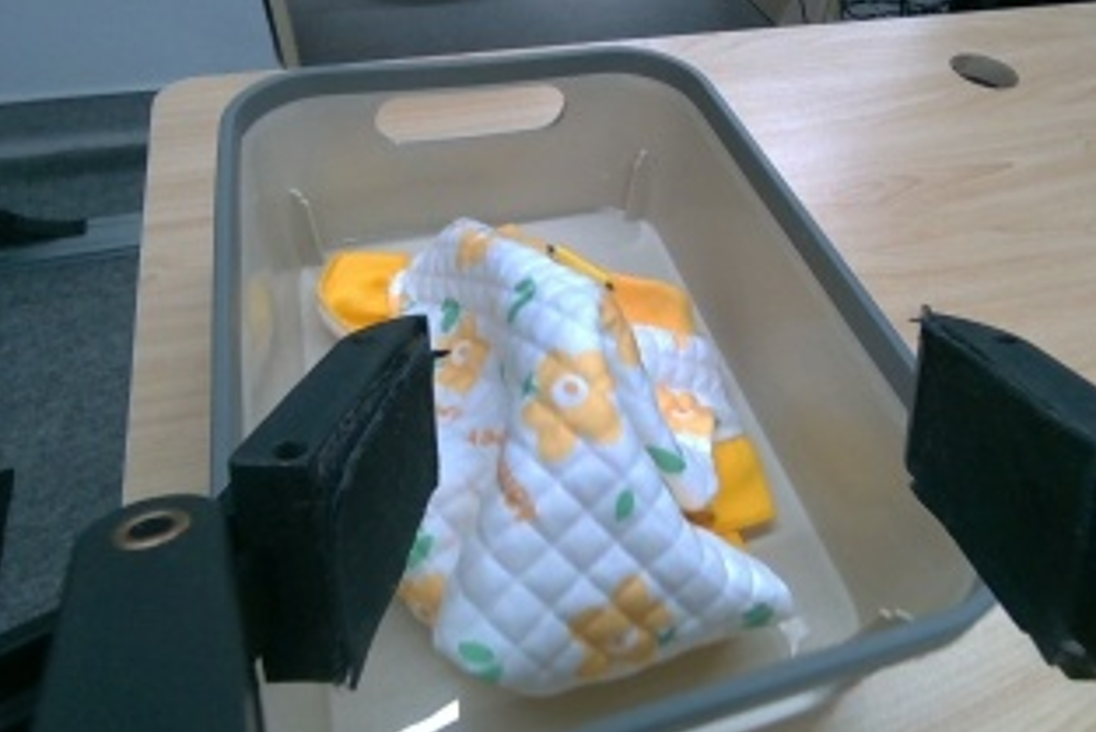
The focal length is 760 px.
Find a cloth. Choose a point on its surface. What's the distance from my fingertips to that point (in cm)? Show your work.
Where the fingertips would meet: at (660, 373), depth ≈ 11.4 cm
Cloth: at (565, 586), depth ≈ 18.3 cm
Ahead = object depth - fingertip depth = 18.3 - 11.4 = 6.9 cm
Right of the fingertips ≈ -1.7 cm
Down from the fingertips ≈ 5.6 cm
Total distance = √(ahead² + right² + down²) = √(6.9² + (-1.7)² + 5.6²) = 9.0 cm
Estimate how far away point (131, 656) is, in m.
0.052
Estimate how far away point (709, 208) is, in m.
0.330
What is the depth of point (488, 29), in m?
1.615
